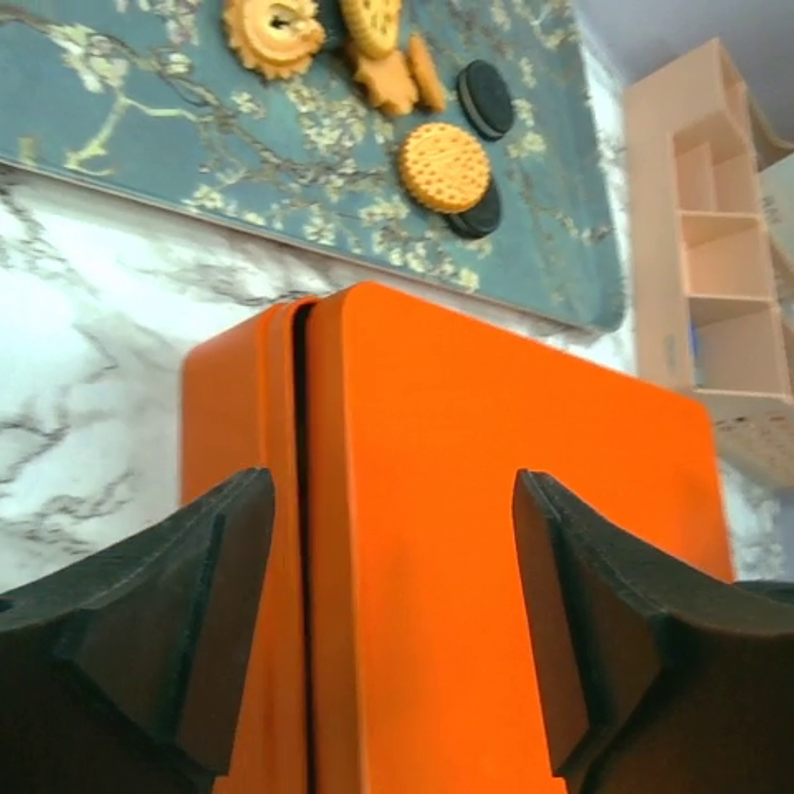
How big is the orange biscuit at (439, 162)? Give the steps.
Real size ≈ 4.7 cm
Endpoints: (410, 133), (476, 200)
Size in the image = √((476 - 410)² + (200 - 133)²) = 94 px
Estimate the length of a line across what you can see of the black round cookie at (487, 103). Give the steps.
Real size ≈ 4.4 cm
Endpoints: (469, 65), (503, 135)
Size in the image = √((503 - 469)² + (135 - 65)²) = 78 px
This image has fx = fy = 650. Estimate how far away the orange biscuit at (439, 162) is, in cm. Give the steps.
Distance from the camera = focal length × real size / size in the image = 650 × 4.7 / 94 = 32.5 cm
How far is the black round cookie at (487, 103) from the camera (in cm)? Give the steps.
Distance from the camera = focal length × real size / size in the image = 650 × 4.4 / 78 = 36.7 cm
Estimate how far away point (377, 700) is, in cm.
17.1
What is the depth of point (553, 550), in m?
0.11
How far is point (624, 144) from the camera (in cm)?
59.2
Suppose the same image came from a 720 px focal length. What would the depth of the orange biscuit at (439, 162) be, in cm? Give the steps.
Distance from the camera = focal length × real size / size in the image = 720 × 4.7 / 94 = 36.0 cm
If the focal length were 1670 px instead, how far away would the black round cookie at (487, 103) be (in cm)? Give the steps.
Distance from the camera = focal length × real size / size in the image = 1670 × 4.4 / 78 = 94.2 cm
